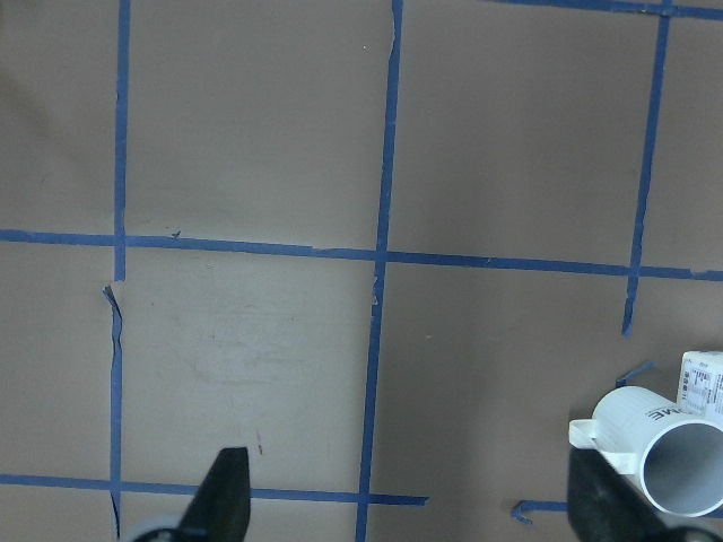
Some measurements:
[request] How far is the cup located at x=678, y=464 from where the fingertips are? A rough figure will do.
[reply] 17 in.
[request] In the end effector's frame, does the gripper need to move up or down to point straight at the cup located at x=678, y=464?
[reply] Down.
